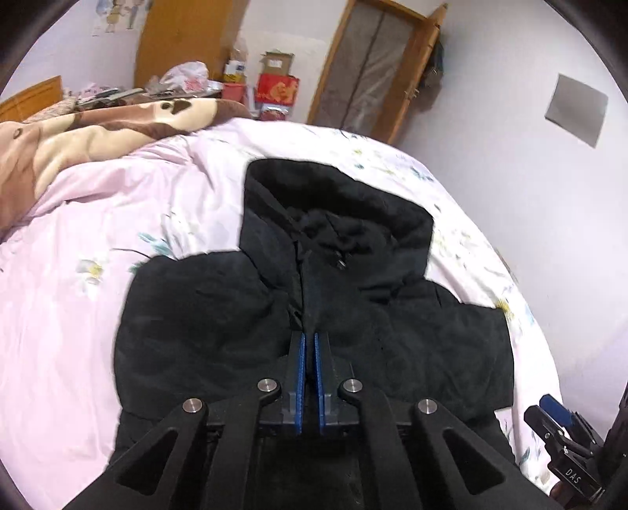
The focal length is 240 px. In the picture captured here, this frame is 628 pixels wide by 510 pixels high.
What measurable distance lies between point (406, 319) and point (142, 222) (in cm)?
43.7

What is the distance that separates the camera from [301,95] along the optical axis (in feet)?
6.492

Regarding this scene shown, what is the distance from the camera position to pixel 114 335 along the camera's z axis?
0.679 feet

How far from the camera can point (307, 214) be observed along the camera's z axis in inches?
13.95

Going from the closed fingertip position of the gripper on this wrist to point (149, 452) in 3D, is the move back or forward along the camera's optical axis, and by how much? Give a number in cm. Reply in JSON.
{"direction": "back", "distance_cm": 8.9}

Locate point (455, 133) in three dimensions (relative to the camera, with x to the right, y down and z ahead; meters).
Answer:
(1.124, -1.101, 1.390)

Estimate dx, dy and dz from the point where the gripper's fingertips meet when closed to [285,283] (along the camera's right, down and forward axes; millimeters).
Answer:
(-31, -24, 158)

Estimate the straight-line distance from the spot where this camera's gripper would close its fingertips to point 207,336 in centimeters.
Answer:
12.2

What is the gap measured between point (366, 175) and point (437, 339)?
1.825 feet

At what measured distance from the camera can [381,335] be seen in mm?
255

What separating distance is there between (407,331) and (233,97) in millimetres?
2353

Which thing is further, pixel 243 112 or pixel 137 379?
pixel 243 112

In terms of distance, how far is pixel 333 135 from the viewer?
0.881 meters

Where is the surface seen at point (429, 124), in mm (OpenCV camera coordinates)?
(1084, -1369, 1700)

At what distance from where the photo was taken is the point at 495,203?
109.8cm

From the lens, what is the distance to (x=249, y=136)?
0.682 metres

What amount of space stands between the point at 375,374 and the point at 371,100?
10.026ft

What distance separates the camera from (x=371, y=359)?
0.752 feet

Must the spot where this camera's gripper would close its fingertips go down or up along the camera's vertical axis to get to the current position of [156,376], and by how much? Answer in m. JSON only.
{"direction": "down", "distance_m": 0.057}

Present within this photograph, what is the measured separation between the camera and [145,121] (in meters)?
0.517

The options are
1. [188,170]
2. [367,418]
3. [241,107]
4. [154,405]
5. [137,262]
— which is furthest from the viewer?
[241,107]

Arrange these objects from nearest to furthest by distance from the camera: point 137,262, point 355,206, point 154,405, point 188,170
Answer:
point 154,405, point 137,262, point 355,206, point 188,170

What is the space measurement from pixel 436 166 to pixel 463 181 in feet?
1.249

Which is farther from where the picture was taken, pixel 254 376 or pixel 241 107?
pixel 241 107

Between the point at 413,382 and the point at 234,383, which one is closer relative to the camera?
the point at 234,383

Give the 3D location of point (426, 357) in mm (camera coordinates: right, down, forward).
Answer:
(133, 96, 246)

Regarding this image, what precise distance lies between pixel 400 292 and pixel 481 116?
5.681ft
